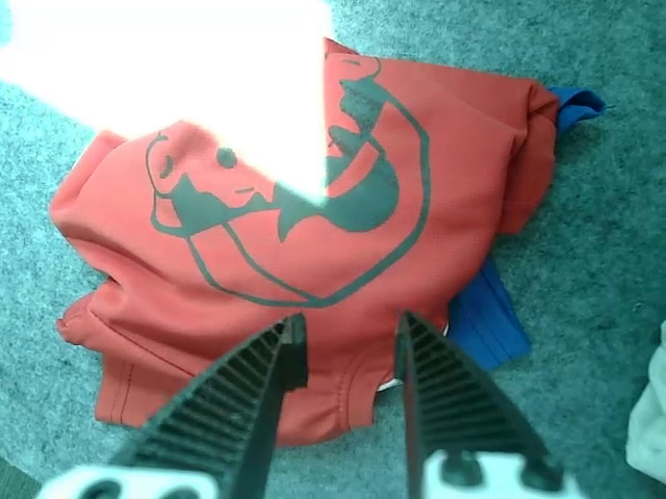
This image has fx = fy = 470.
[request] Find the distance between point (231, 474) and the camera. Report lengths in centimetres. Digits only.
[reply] 7.8
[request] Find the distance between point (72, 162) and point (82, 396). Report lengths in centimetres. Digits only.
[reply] 14.1
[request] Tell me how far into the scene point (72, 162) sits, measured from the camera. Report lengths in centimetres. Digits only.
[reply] 28.2
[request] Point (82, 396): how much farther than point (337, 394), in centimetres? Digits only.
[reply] 5.3
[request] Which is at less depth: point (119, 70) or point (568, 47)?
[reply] point (568, 47)
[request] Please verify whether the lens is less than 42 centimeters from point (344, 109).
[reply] yes
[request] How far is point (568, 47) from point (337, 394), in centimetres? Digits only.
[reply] 21.0
